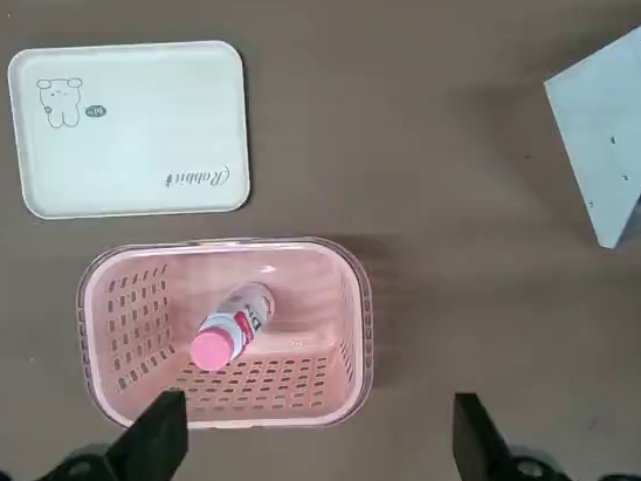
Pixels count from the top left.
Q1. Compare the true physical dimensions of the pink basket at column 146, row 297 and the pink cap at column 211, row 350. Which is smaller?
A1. the pink cap

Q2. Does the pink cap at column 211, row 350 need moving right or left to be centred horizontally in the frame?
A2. right

